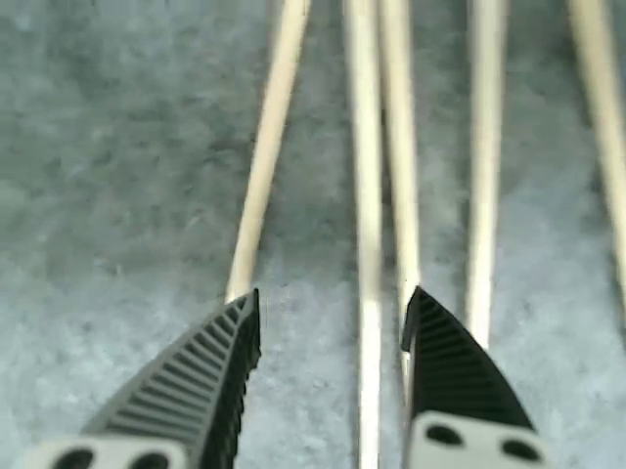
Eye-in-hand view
point (x=382, y=419) vs point (x=164, y=363) farther ... Point (x=382, y=419).
point (x=207, y=368) depth estimate ... 9.7 centimeters.
point (x=480, y=159) depth estimate ... 15.6 centimeters.
point (x=527, y=141) distance from point (x=480, y=159) ... 1.6 centimeters.
point (x=396, y=64) z distance from camera ... 14.8 centimeters.
point (x=527, y=141) depth estimate ... 15.3 centimeters.
point (x=463, y=301) camera distance ... 18.1 centimeters.
